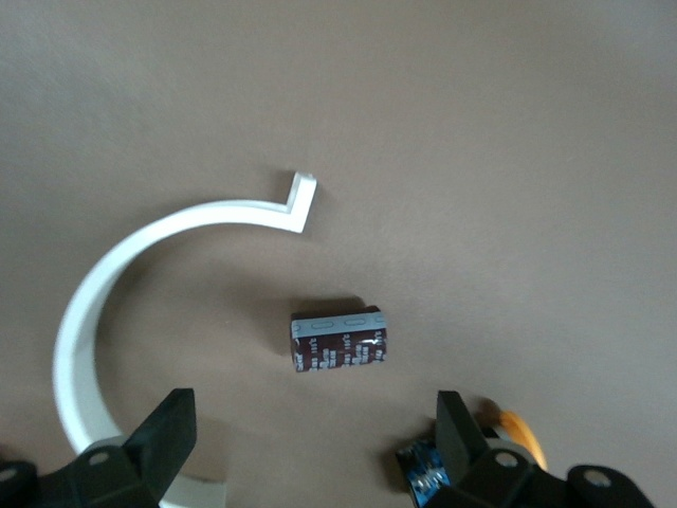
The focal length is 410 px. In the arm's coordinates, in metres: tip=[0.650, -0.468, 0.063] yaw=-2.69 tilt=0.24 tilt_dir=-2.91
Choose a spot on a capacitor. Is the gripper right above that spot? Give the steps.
Capacitor: pixel (339, 341)
Spot straight below the gripper: (302, 374)
Offset right in the image ≈ 0.018 m
Offset up in the image ≈ 0.017 m
Image right, in the arm's axes = (cos(yaw), sin(yaw)) = (cos(-2.69), sin(-2.69)) = (-0.900, -0.436)
Image up, in the arm's axes = (-sin(yaw), cos(yaw)) = (0.436, -0.900)
Move = offset right * image right + offset up * image up = 0.018 * (-0.900, -0.436) + 0.017 * (0.436, -0.900) = (-0.009, -0.023) m
New position = tip + move = (0.650, -0.468) + (-0.009, -0.023) = (0.641, -0.491) m
Length of the move = sqrt((-0.009)^2 + (-0.023)^2) = 0.025 m
Lined up (within 0.02 m)? 0.025 >= 0.02, so no
